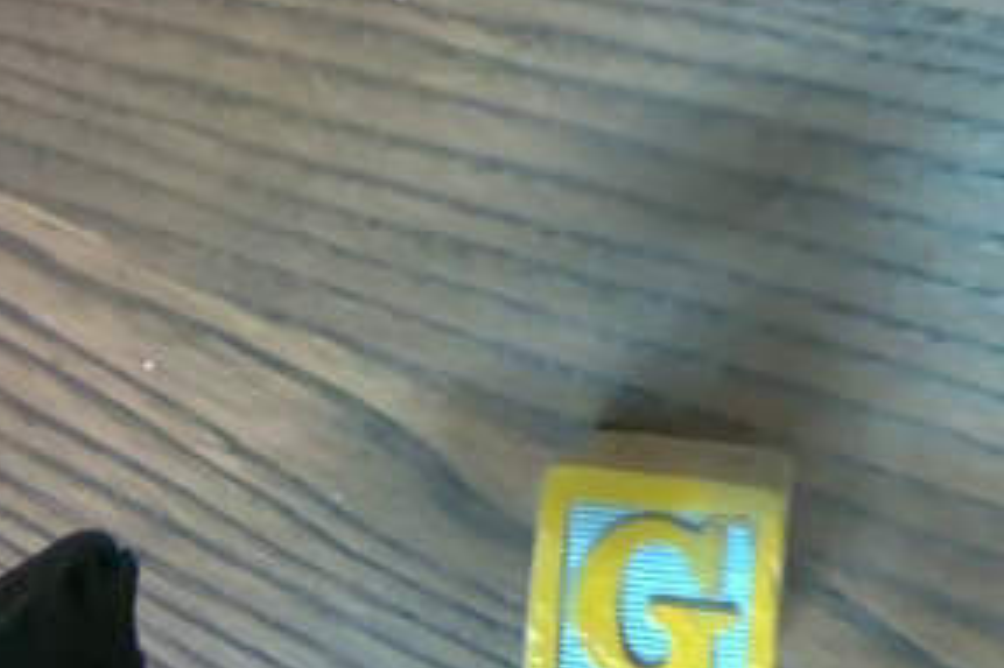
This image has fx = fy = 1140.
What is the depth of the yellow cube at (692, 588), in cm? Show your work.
True span: about 2.9 cm
Edge pixels: (534, 576), (778, 596)
Span in pixels = sqrt((778 - 534)^2 + (596 - 576)^2) = 245 px
Distance from the camera = focal length * true span / span in pixels = 1140 * 2.9 / 245 = 13.5 cm
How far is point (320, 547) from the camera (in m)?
0.172
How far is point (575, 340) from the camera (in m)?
0.169
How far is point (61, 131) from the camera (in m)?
0.185
